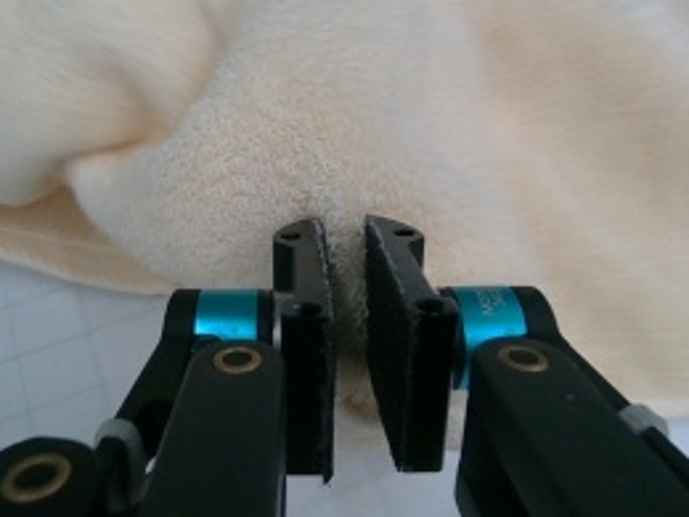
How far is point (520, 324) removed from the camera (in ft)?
0.28

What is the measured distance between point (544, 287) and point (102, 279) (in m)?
0.16

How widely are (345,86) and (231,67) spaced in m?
0.03

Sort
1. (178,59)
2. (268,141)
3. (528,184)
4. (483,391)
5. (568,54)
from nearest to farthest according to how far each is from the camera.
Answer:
1. (483,391)
2. (268,141)
3. (178,59)
4. (528,184)
5. (568,54)

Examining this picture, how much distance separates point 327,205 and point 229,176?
2.4cm

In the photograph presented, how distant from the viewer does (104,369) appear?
182mm

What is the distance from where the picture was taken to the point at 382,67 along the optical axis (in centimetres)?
14.7

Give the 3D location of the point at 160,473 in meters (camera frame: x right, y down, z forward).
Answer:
(-0.017, 0.020, 0.052)

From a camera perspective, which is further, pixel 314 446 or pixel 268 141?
pixel 268 141

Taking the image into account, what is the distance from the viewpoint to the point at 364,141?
0.14 metres

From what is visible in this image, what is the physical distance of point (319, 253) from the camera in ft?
0.32

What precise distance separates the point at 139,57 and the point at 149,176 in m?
0.04

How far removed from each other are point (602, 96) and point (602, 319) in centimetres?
11.4

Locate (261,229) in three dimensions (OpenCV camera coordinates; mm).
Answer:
(-20, -7, 136)

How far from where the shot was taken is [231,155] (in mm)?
134

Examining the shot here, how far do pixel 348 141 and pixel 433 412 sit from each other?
0.07 m

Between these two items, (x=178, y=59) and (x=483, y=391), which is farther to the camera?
(x=178, y=59)

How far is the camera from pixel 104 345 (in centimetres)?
18.5

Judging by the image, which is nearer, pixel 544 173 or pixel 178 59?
pixel 178 59

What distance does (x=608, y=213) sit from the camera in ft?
0.80

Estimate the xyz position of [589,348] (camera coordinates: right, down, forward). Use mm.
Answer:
(86, 32, 215)

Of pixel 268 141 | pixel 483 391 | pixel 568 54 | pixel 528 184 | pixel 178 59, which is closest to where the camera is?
pixel 483 391

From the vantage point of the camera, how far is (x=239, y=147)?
0.13 metres
